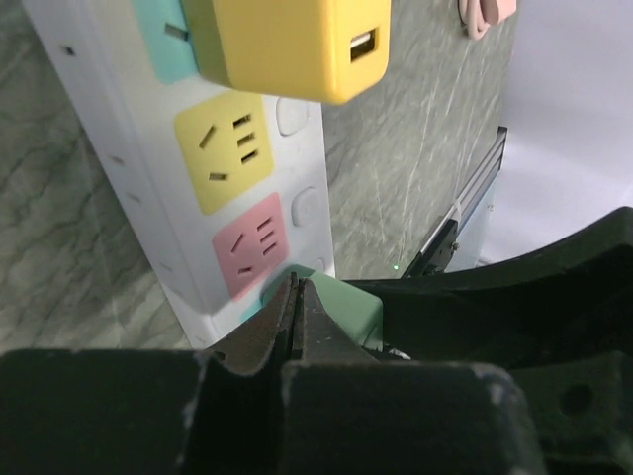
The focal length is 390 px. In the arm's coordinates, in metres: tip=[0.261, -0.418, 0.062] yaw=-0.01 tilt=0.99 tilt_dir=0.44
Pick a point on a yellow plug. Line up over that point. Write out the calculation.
Yellow plug: pixel (313, 49)
Spot straight below the gripper: (265, 270)
Gap right in the image ≈ -0.024 m (measured in the arm's xy plane; from this camera angle, the point appears right of the landing spot)
Gap up in the image ≈ 0.084 m
Image right, in the arm's axes = (cos(yaw), sin(yaw)) = (cos(-0.01), sin(-0.01)) = (1.000, -0.010)
Image up, in the arm's axes = (-sin(yaw), cos(yaw)) = (0.010, 1.000)
Move = gap right × image right + gap up × image up = -0.024 × (1.000, -0.010) + 0.084 × (0.010, 1.000) = (-0.023, 0.084) m
New position = tip + move = (0.261, -0.418) + (-0.023, 0.084) = (0.238, -0.334) m
Length of the move = √((-0.023)² + 0.084²) = 0.087 m
Lined up already (within 0.02 m)? 0.087 ≥ 0.02, so no
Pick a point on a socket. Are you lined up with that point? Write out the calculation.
Socket: pixel (221, 133)
Spot straight below the gripper: (265, 270)
Gap right in the image ≈ -0.017 m
Gap up in the image ≈ 0.059 m
Image right, in the arm's axes = (cos(yaw), sin(yaw)) = (cos(-0.01), sin(-0.01)) = (1.000, -0.010)
Image up, in the arm's axes = (-sin(yaw), cos(yaw)) = (0.010, 1.000)
Move = gap right × image right + gap up × image up = -0.017 × (1.000, -0.010) + 0.059 × (0.010, 1.000) = (-0.016, 0.059) m
New position = tip + move = (0.261, -0.418) + (-0.016, 0.059) = (0.245, -0.359) m
Length of the move = √((-0.016)² + 0.059²) = 0.061 m
Lined up (within 0.02 m)? 0.061 ≥ 0.02, so no
